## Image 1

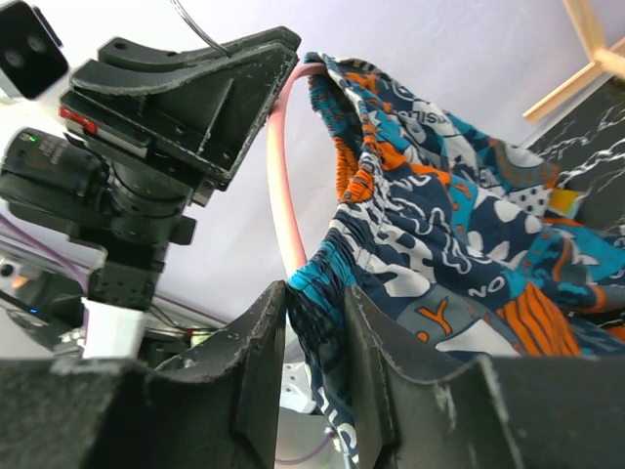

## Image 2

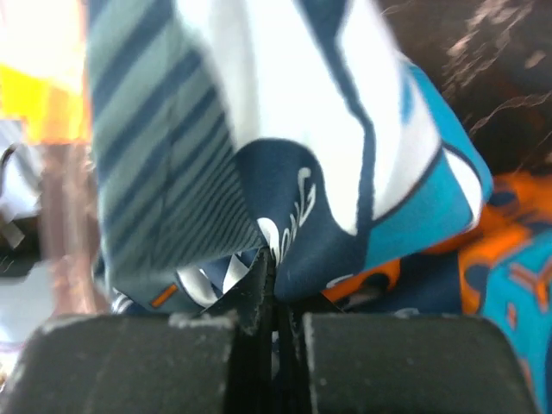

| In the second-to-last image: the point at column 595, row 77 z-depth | 63.2 centimetres |
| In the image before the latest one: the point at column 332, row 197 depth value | 75.5 centimetres |
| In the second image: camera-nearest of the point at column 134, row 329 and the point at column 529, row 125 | The point at column 134, row 329 |
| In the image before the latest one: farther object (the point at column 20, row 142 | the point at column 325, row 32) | The point at column 325, row 32 |
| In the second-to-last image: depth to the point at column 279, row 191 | 17.3 centimetres |
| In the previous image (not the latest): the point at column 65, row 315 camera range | 83.2 centimetres |
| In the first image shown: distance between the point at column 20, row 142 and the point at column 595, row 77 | 79.2 centimetres |
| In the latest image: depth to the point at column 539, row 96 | 17.0 centimetres |
